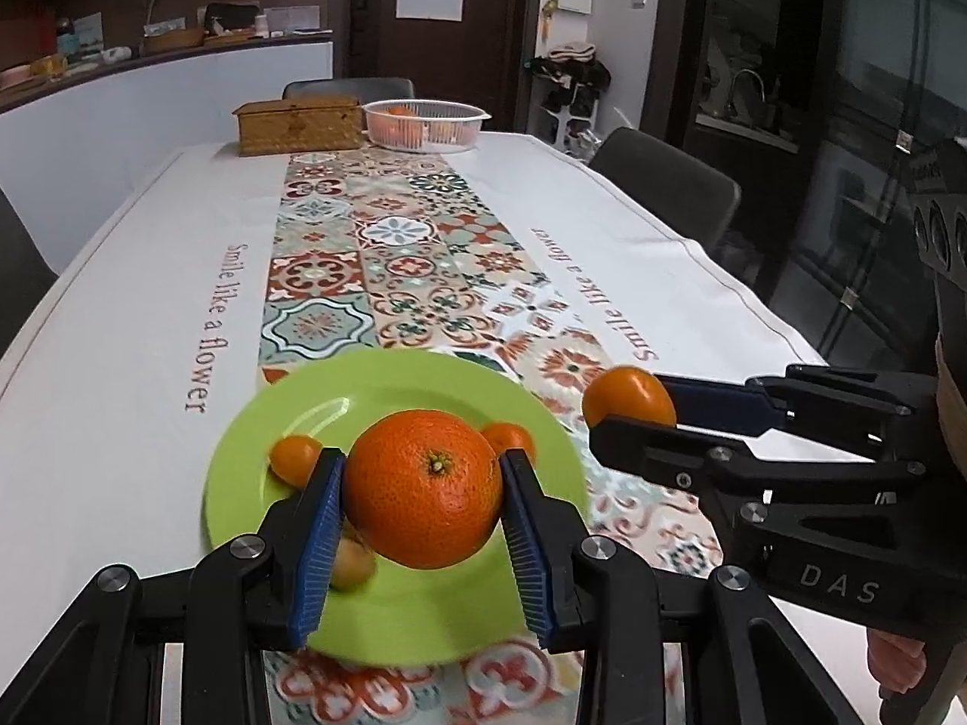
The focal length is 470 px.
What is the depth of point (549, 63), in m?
1.809
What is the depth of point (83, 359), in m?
0.342
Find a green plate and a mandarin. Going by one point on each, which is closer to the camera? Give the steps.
Green plate: at (408, 618), depth ≈ 19.3 cm
Mandarin: at (420, 475), depth ≈ 9.8 cm
Comparison: 9.8 < 19.3
Closer to the camera: mandarin
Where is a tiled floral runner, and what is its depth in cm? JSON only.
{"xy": [387, 253], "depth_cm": 50.7}
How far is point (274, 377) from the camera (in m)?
0.341
